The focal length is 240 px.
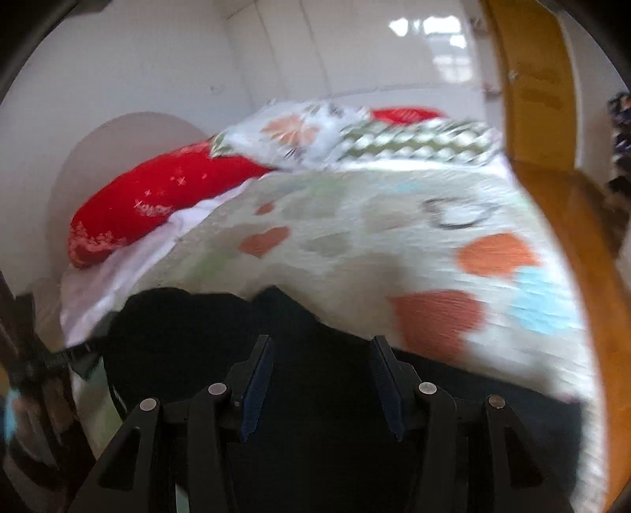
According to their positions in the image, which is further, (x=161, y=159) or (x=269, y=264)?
(x=161, y=159)

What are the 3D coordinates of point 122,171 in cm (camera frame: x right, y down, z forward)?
(-129.2, -72.1, 110.8)

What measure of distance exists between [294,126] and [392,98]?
1453 millimetres

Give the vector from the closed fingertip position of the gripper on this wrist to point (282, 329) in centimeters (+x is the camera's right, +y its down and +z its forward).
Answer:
(-3.3, 0.8, 8.6)

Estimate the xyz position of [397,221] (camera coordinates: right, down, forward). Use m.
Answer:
(0.118, -0.086, 0.337)

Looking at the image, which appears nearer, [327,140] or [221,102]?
[327,140]

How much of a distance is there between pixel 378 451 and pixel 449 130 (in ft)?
2.032

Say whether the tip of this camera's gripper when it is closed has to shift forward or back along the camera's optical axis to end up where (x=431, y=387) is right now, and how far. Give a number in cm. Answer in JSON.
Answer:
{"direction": "back", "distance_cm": 5.7}

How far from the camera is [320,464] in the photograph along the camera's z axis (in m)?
0.129

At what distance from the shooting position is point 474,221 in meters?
0.283

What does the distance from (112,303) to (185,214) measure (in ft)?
1.189

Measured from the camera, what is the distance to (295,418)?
0.157 metres

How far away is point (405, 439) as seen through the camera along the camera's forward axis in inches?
2.45

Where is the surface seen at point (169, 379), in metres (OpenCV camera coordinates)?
(-0.151, 0.101, 0.200)

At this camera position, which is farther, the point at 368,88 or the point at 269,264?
the point at 368,88

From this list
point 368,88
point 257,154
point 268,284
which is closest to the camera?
point 268,284

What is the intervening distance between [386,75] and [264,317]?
207.2 centimetres

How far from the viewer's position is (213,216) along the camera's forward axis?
0.561 meters

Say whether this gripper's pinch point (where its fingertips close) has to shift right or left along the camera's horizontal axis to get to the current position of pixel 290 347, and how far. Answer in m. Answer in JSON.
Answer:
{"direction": "left", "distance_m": 0.024}

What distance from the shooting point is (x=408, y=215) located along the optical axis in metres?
0.340

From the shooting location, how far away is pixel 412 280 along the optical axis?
0.795 feet

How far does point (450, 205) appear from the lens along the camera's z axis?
0.331 meters

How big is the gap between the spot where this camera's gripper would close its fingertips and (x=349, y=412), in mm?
63

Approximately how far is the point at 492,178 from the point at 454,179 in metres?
0.091

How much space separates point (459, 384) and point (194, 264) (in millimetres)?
443

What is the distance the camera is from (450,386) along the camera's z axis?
14.0 centimetres

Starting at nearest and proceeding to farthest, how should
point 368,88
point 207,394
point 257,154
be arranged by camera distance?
point 207,394 < point 257,154 < point 368,88
